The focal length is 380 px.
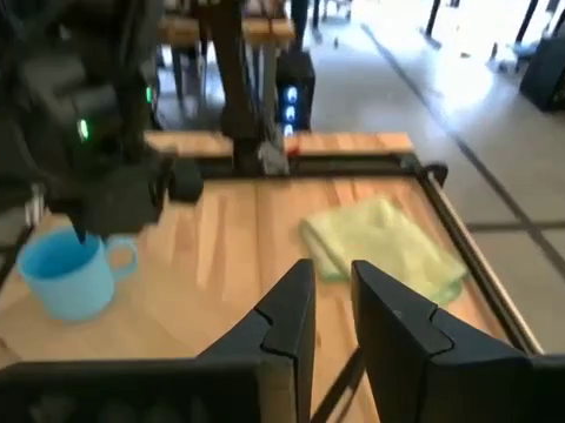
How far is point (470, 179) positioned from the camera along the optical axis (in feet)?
7.848

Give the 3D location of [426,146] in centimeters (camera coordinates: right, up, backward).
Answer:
(102.7, 46.5, -266.6)

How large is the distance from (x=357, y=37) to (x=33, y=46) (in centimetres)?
462.9

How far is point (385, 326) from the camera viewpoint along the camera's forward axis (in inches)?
3.10

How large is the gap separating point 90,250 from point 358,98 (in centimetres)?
302.0

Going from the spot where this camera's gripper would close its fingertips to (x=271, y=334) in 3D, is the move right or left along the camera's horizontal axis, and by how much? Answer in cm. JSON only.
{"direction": "left", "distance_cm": 1.9}

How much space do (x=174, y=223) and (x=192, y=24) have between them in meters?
1.198

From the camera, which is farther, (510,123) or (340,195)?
(510,123)

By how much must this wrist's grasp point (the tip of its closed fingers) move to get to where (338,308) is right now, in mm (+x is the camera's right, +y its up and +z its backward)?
(67, -126, -459)

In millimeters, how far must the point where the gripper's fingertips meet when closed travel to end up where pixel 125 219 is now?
266

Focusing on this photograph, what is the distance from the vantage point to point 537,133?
2878mm

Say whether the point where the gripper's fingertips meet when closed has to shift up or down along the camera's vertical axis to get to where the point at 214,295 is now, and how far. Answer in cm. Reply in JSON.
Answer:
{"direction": "down", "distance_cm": 10.7}

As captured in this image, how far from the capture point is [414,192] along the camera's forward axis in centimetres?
79.5

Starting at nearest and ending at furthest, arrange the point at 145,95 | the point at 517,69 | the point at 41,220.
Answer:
1. the point at 145,95
2. the point at 41,220
3. the point at 517,69

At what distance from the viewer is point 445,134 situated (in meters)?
2.804

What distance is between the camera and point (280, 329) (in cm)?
6.6

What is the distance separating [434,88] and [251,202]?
3.228 m

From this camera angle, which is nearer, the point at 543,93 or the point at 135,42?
the point at 135,42

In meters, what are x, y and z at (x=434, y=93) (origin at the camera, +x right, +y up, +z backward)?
(1.357, 1.053, -3.320)

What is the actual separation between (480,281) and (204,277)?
0.445m

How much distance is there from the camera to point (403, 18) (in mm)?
4782

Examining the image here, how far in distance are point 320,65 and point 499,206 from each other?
2226mm

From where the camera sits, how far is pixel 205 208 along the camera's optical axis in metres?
0.722

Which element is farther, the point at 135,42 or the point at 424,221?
the point at 424,221

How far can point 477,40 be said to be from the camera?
171.03 inches

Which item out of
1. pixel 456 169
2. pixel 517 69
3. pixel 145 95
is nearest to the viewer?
pixel 145 95

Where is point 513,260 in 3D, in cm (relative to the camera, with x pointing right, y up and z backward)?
(118.0, -24.9, -187.9)
